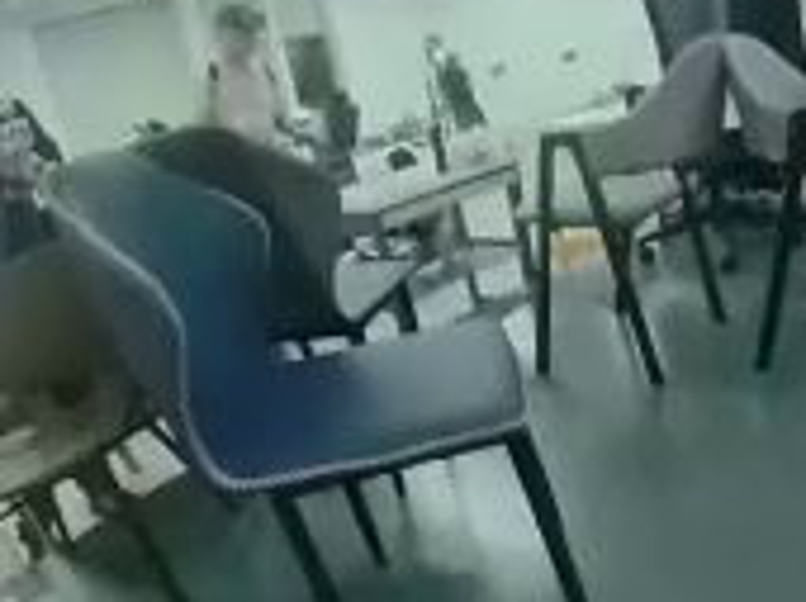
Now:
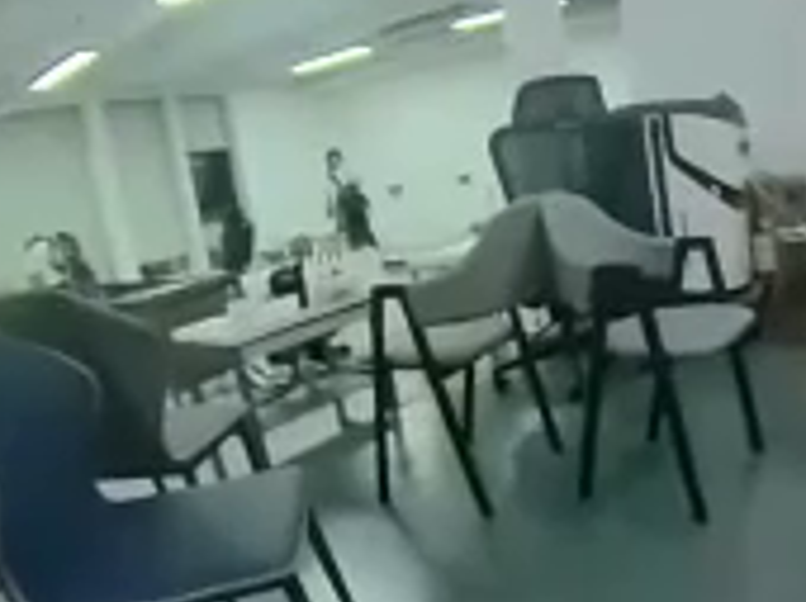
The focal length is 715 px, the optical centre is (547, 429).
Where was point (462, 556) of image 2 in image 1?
[641, 429]
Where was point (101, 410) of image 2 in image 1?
[271, 259]
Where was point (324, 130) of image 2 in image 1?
[421, 13]
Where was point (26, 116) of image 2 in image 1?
[116, 10]
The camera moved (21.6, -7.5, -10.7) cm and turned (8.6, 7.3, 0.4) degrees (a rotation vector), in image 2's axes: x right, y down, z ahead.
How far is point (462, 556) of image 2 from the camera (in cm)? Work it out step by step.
In image 1: (641, 429)
Lens distortion: small
Without the rotation = (641, 429) rotated by (-8.6, -7.3, -0.4) degrees = (550, 536)
Shift in x = 550 - 462 = 88 px
Pixels from centre = 550 - 547 = 3 px
Depth = (focal length · move right - pixels from centre · move ahead) / shift = (715 · 21.6 - 3 · (-10.7)) / 88 = (15444 - (-32.1)) / 88 = 15476.1 / 88 = 175.9 cm
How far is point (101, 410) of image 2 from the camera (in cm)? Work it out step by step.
In image 1: (271, 259)
Lens distortion: too large to triangulate
Depth ≈ 121.6 cm
